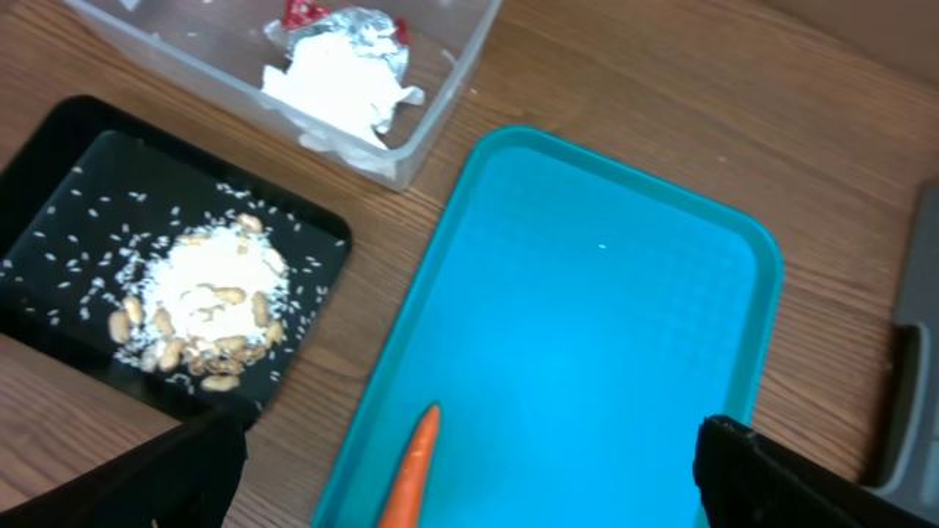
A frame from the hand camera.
Quick one: is the foil wrapper at x=360, y=22 leftward of the tool tip? Return a boolean. true
The crumpled napkin at x=345, y=81 is the target. How far do I shift sideways and vertically to align (cm)? Reply in plain English. 10.8 centimeters to the left and 3.5 centimeters up, roughly.
Given the gripper's current pointing direction, how far ahead of the fingertips is the foil wrapper at x=360, y=22 (cm)? Reply in plain English. About 38.0 centimeters.
How much more must the gripper move forward for its fingers to be level with the crumpled napkin at x=345, y=81 (cm)? Reply in plain English. 36.5 centimeters along the approach axis.
Which way, up or down in its own camera frame, should the end effector shift to point directly at the foil wrapper at x=360, y=22? Reply in plain English. The gripper should go up.
